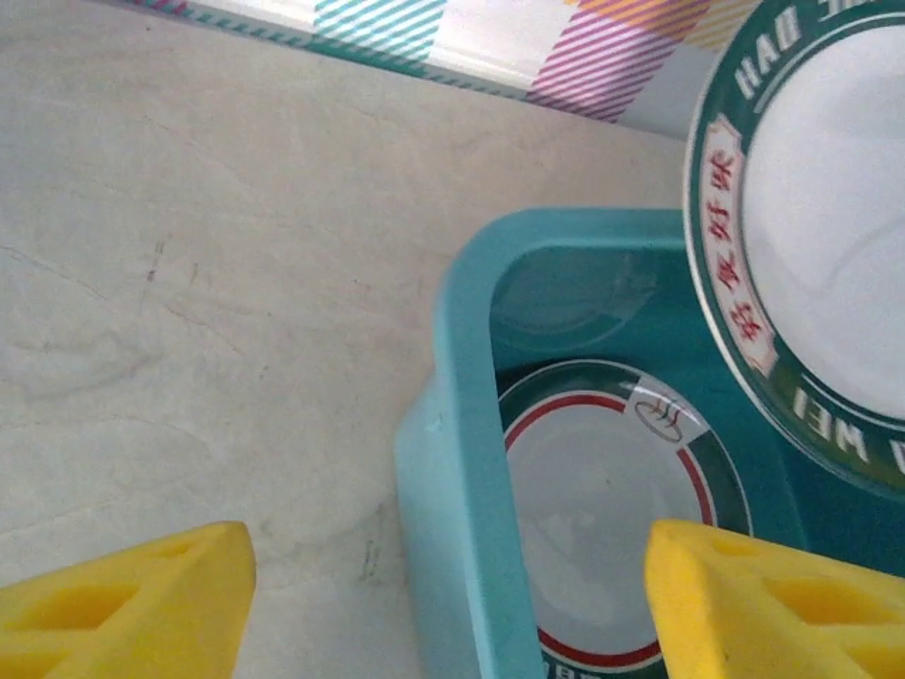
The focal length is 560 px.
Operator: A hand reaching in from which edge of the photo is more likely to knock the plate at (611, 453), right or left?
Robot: right
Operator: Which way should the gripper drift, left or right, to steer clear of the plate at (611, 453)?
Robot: left
